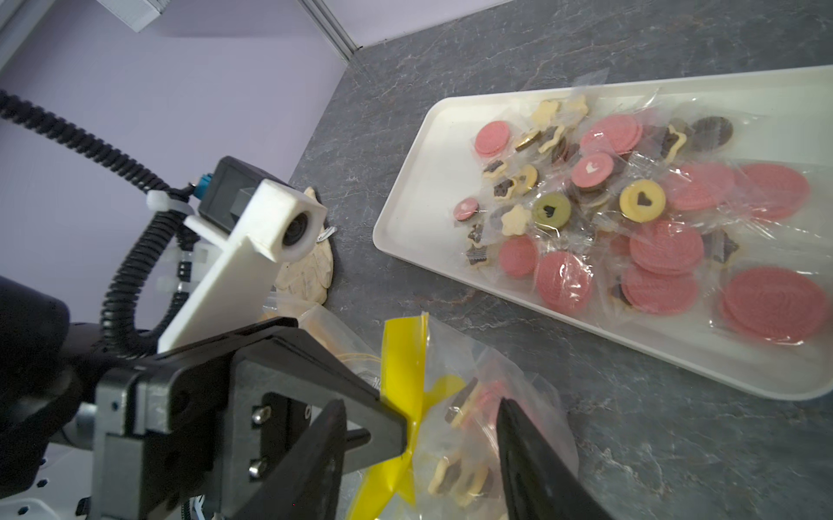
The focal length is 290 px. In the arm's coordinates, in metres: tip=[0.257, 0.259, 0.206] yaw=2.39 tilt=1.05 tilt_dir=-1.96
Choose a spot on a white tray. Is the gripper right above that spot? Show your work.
White tray: pixel (405, 225)
Spot straight below the gripper: (543, 419)
Error right in the picture ≈ -0.136 m
Error up in the picture ≈ 0.216 m
Picture right, in the arm's axes = (cos(yaw), sin(yaw)) = (cos(2.39), sin(2.39)) = (-0.731, 0.683)
Picture up, in the arm's axes = (-sin(yaw), cos(yaw)) = (-0.683, -0.731)
Move = error right * picture right + error up * picture up = -0.136 * (-0.731, 0.683) + 0.216 * (-0.683, -0.731) = (-0.048, -0.251) m
Target = tip + move = (0.257, 0.259) + (-0.048, -0.251) = (0.209, 0.008) m
Distance to move = sqrt((-0.048)^2 + (-0.251)^2) = 0.256 m
Lined up (within 0.02 m)? 0.256 >= 0.02, so no
